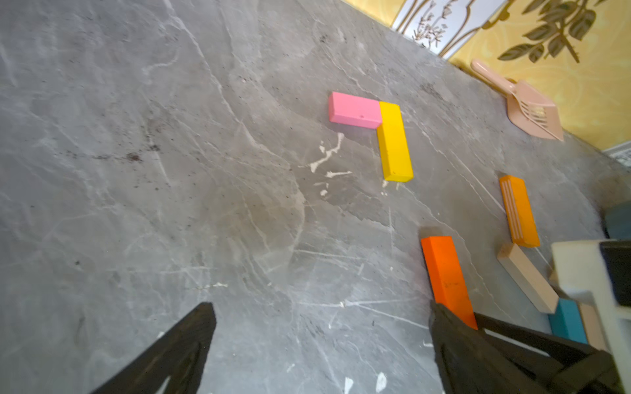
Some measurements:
**Ranking the blue block near <567, 320> and the held block near <447, 276> by distance from the camera, which comes out farther?**
blue block

**For my lab report, what is the width of the tan block near <527, 278> in millimetres? Number only.**
28

**i wonder if the lighter orange block near <519, 211> is wider than 43 mm**
no

